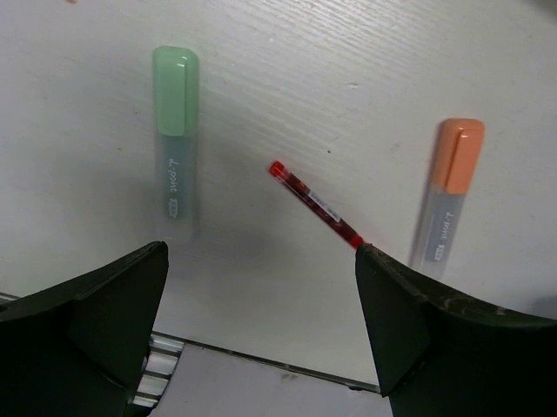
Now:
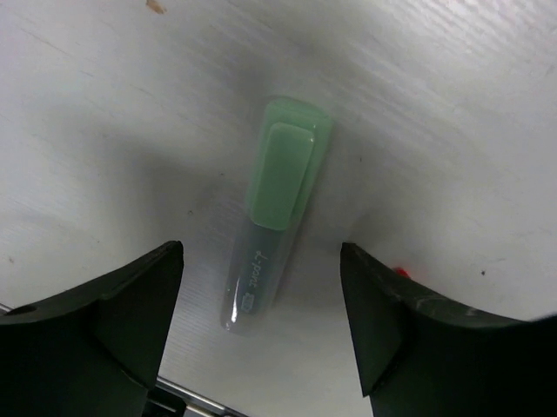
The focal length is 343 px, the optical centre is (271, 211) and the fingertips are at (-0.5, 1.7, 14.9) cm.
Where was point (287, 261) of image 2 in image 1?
[197, 173]
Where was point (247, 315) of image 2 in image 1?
[176, 220]
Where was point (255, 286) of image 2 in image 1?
[175, 190]
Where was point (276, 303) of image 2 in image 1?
[198, 206]
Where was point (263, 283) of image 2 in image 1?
[181, 186]
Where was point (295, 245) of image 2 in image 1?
[199, 157]
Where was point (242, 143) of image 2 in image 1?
[143, 84]
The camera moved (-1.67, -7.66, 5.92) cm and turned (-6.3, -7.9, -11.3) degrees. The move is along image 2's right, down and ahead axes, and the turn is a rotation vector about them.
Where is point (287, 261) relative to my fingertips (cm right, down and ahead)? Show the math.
Match in image 1: (197, 173)
Lens distortion: small
With the camera's turn undone = (197, 173) rotated by (6.3, 7.9, 11.3) degrees = (257, 126)
Disparity in y = 126 - 261 = -135 px
Pixels from centre = 126 - 211 = -85 px
Depth = (focal length * move down - pixels from centre * move ahead) / disparity = (343 * (-7.66) - (-85) * 5.92) / (-135) = (-2627.38 - (-503.2)) / (-135) = -2124.18 / (-135) = 15.7 cm
Right of the camera = (x - centre x) * depth / focal length = (287 - 271) * 15.7 / 343 = 0.7 cm
Down from the camera = (y - centre y) * depth / focal length = (261 - 211) * 15.7 / 343 = 2.3 cm
From the fingertips = (right, down, depth) - fingertips = (0.7, 2.3, 15.7) - (-0.5, 1.7, 14.9) = (1.2, 0.6, 0.8) cm
Would the fingertips close on that exact spot? maybe
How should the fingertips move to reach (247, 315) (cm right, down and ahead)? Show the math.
Match in image 1: (176, 220)
Lens distortion: small
With the camera's turn undone = (176, 220) rotated by (6.3, 7.9, 11.3) degrees = (228, 169)
Disparity in y = 169 - 315 = -146 px
Pixels from centre = 169 - 211 = -42 px
Depth = (focal length * move down - pixels from centre * move ahead) / disparity = (343 * (-7.66) - (-42) * 5.92) / (-146) = (-2627.38 - (-248.64)) / (-146) = -2378.74 / (-146) = 16.3 cm
Right of the camera = (x - centre x) * depth / focal length = (247 - 271) * 16.3 / 343 = -1.1 cm
Down from the camera = (y - centre y) * depth / focal length = (315 - 211) * 16.3 / 343 = 4.9 cm
From the fingertips = (right, down, depth) - fingertips = (-1.1, 4.9, 16.3) - (-0.5, 1.7, 14.9) = (-0.6, 3.2, 1.4) cm
Would the fingertips close on that exact spot? no
